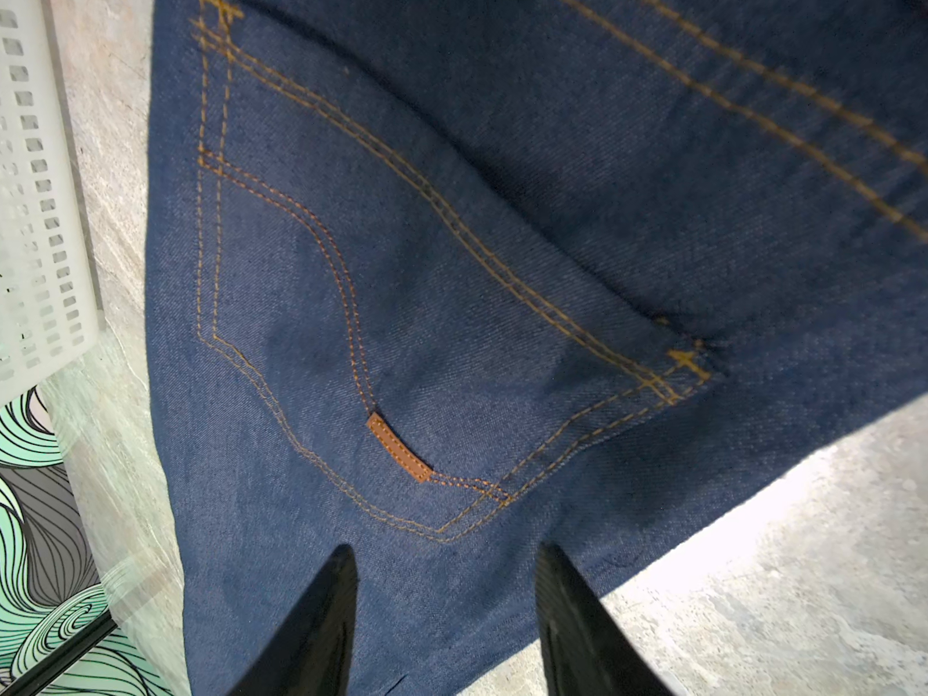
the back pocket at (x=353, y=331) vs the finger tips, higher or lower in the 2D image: Higher.
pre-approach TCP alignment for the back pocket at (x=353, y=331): Left: 3 centimetres, up: 3 centimetres.
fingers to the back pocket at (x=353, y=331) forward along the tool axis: 6 centimetres.
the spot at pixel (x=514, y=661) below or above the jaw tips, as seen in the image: Below.
